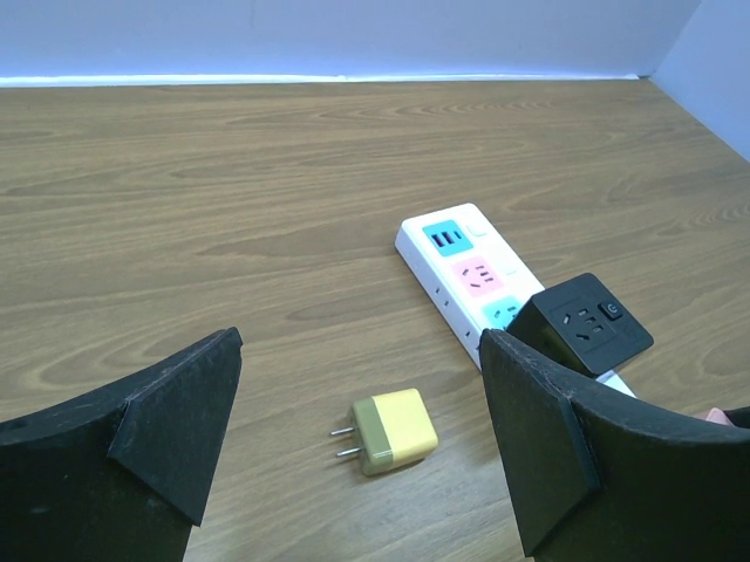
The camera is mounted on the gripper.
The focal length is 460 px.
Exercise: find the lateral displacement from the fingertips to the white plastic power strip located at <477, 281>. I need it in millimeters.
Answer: Right 82 mm
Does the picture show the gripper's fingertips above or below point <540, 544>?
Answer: Above
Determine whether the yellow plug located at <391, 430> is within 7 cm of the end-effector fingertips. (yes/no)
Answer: No
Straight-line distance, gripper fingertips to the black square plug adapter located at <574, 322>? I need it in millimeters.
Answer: Approximately 168 mm
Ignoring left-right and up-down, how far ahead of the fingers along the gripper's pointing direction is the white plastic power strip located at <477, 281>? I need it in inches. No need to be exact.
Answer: Approximately 6 in
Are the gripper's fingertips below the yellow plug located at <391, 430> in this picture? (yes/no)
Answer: No
